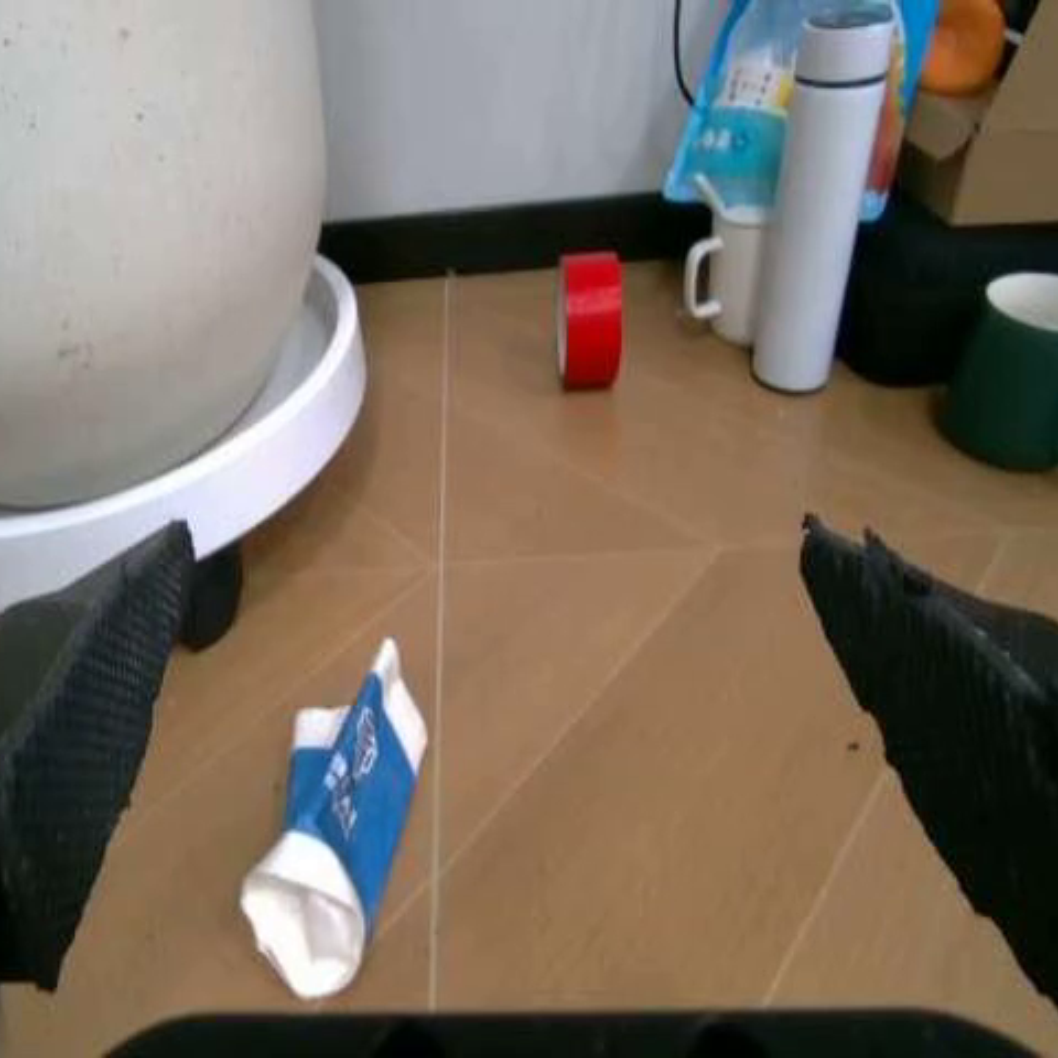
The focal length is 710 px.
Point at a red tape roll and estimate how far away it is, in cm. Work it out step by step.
Pixel: (591, 276)
Edges: (558, 319), (620, 319)
Apparent size = 620 - 558 = 62 px
Real size: about 5.3 cm
Distance from the camera = focal length * real size / apparent size = 710 * 5.3 / 62 = 60.7 cm
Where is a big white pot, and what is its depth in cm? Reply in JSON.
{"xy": [23, 221], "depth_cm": 34.9}
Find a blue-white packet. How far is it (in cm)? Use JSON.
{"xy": [311, 893], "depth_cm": 32.6}
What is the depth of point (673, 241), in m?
0.850
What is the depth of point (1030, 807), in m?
0.077
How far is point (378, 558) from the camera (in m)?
0.545
